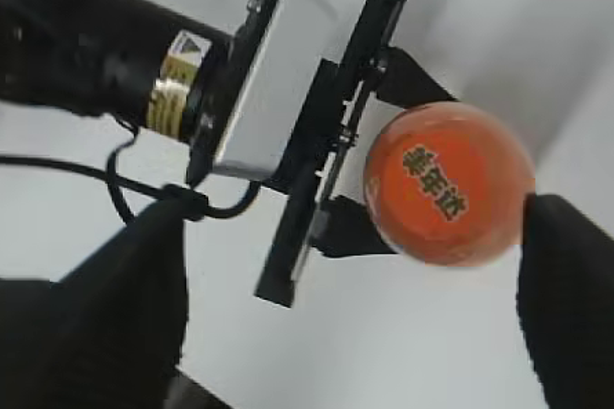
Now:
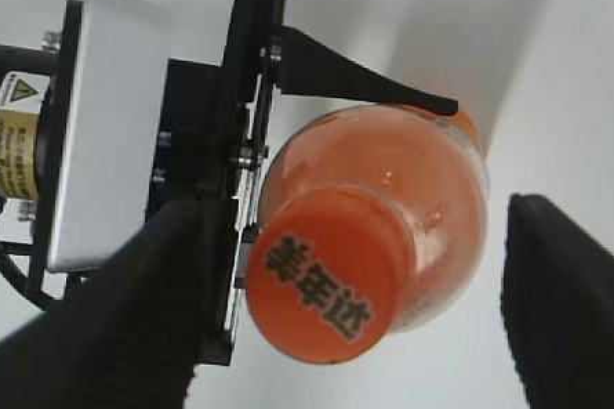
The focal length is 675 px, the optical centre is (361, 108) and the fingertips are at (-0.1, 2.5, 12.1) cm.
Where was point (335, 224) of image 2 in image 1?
[454, 142]
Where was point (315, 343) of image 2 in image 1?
[425, 219]
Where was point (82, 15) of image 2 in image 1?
out of view
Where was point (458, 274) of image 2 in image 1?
[492, 247]
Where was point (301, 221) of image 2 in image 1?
[431, 138]
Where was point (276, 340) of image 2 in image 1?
[398, 213]
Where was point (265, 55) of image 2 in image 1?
[373, 65]
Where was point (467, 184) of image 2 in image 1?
[525, 174]
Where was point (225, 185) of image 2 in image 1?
[319, 157]
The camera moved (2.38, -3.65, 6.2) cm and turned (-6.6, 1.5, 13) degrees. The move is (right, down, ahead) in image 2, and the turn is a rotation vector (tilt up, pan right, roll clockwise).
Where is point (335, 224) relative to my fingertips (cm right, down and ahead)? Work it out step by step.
Match in image 1: (454, 142)
Lens distortion: small
Without the rotation = (454, 142) rotated by (6.6, -1.5, -13) degrees = (433, 45)
Shift in y = 45 - 224 = -179 px
Pixels from centre = 45 - 108 = -63 px
Depth = (focal length * move down - pixels from centre * move ahead) / shift = (675 * (-3.65) - (-63) * 6.2) / (-179) = (-2463.75 - (-390.6)) / (-179) = -2073.15 / (-179) = 11.6 cm
Right of the camera = (x - centre x) * depth / focal length = (335 - 361) * 11.6 / 675 = -0.4 cm
Down from the camera = (y - centre y) * depth / focal length = (224 - 108) * 11.6 / 675 = 2.0 cm
Offset = (right, down, depth) - fingertips = (-0.4, 2.0, 11.6) - (-0.1, 2.5, 12.1) = (-0.3, -0.5, -0.5) cm
Would closing now pinch that exact spot? yes
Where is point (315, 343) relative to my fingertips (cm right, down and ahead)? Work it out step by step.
Match in image 1: (425, 219)
Lens distortion: small
Without the rotation = (425, 219) rotated by (6.6, -1.5, -13) degrees = (421, 126)
Shift in y = 126 - 343 = -217 px
Pixels from centre = 126 - 108 = 18 px
Depth = (focal length * move down - pixels from centre * move ahead) / shift = (675 * (-3.65) - 18 * 6.2) / (-217) = (-2463.75 - 111.6) / (-217) = -2575.35 / (-217) = 11.9 cm
Right of the camera = (x - centre x) * depth / focal length = (315 - 361) * 11.9 / 675 = -0.8 cm
Down from the camera = (y - centre y) * depth / focal length = (343 - 108) * 11.9 / 675 = 4.1 cm
Offset = (right, down, depth) - fingertips = (-0.8, 4.1, 11.9) - (-0.1, 2.5, 12.1) = (-0.7, 1.6, -0.2) cm
Would closing now pinch that exact spot? maybe
